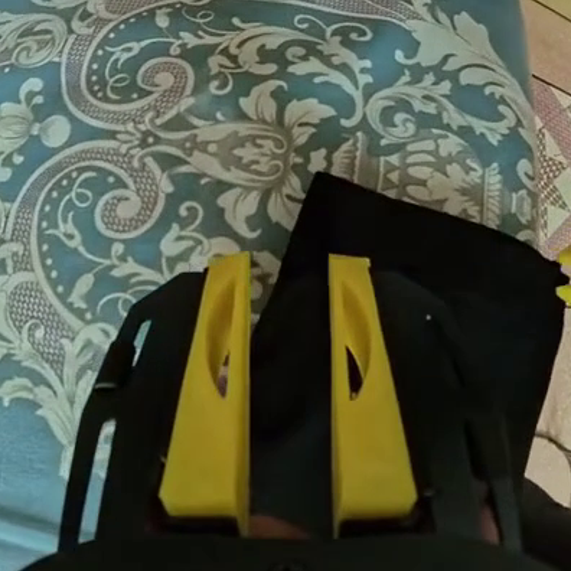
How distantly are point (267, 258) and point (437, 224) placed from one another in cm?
12.4

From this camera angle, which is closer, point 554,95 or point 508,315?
point 508,315

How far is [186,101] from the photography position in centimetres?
27.5

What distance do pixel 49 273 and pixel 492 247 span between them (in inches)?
12.59

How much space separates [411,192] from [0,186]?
308 millimetres

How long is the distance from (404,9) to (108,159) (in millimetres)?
283

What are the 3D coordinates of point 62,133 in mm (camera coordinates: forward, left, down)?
(261, 165, -112)

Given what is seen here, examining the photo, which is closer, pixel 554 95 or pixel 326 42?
pixel 326 42

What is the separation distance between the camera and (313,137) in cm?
28.6

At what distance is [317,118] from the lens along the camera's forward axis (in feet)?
0.943

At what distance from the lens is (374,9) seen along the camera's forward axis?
0.301 m

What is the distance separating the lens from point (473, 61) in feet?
1.010

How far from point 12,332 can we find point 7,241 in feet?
0.212

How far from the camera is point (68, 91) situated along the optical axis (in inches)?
10.42

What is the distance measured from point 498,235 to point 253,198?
18.4 centimetres

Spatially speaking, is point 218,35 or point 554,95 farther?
point 554,95

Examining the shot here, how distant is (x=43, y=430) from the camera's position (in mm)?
244

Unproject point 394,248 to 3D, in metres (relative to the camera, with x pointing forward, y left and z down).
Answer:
(0.273, -0.075, -0.025)

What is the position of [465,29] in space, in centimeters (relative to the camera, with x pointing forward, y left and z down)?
(31.0, -16.7, -23.6)

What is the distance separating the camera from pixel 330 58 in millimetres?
293

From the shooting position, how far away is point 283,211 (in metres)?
0.278
